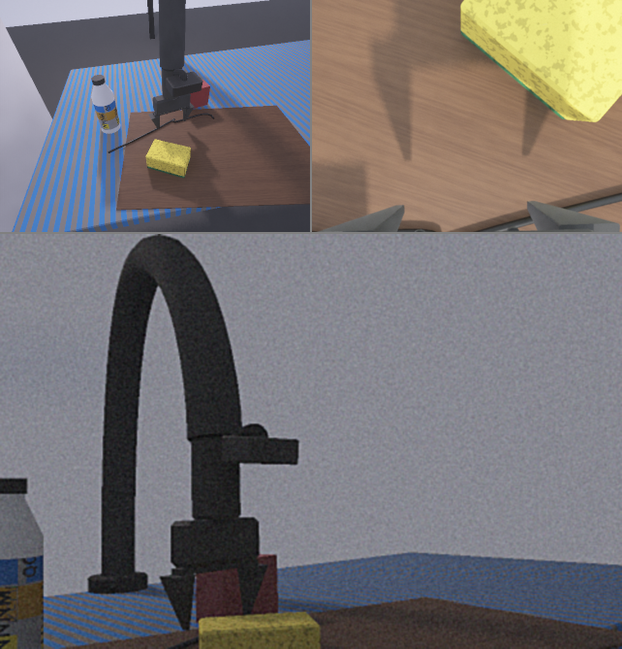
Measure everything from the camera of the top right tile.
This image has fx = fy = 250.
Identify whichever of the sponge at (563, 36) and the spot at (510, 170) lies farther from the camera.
spot at (510, 170)
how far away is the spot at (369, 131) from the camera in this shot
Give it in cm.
15.9
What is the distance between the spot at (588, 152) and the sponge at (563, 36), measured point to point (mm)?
82
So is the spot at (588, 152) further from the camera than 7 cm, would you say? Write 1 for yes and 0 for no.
1
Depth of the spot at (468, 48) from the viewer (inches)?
6.3
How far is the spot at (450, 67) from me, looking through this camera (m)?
0.160
